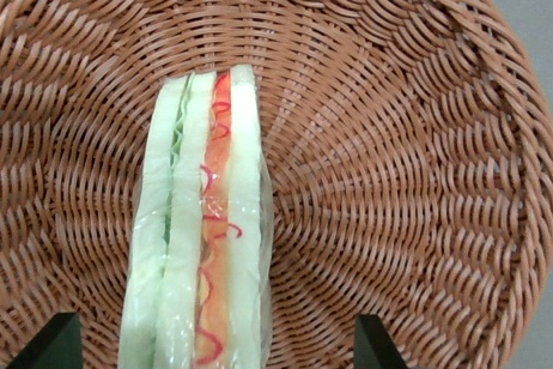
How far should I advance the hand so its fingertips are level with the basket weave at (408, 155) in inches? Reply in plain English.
Measured along the approach axis, the fingertips are short of the basket weave at (408, 155) by 3.7 in.
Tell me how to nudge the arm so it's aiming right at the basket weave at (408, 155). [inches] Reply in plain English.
Before approaching the basket weave at (408, 155), the arm must first move 3.7 in to the right and 1.8 in up.
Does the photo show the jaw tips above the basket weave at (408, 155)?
No.
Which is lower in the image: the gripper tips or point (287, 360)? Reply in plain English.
In the image, point (287, 360) appears lower than the gripper tips.
